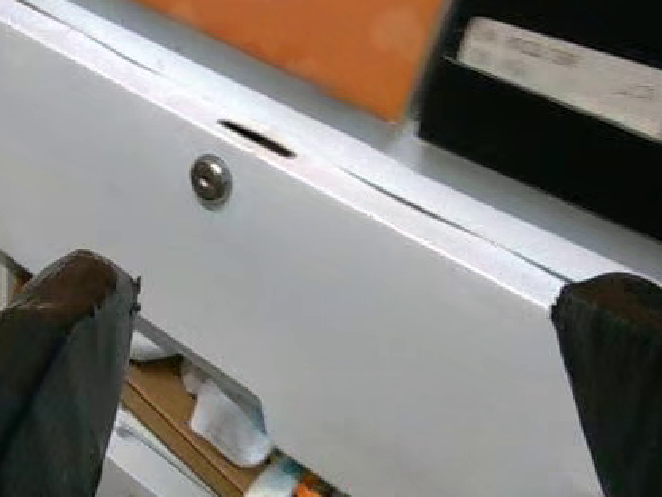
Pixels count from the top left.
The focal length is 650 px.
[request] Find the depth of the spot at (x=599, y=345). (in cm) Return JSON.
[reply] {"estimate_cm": 8.9}
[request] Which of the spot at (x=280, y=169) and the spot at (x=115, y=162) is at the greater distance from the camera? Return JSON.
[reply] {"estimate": "spot at (x=115, y=162)"}
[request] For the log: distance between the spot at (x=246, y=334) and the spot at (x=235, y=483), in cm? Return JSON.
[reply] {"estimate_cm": 12.6}
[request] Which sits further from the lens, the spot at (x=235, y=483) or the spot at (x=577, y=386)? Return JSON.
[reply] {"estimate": "spot at (x=235, y=483)"}
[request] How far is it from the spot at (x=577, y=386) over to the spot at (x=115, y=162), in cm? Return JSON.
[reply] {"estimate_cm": 25.8}
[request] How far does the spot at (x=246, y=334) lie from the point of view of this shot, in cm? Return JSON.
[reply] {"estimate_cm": 30.3}
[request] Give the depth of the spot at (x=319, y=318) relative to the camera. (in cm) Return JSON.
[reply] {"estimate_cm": 27.6}
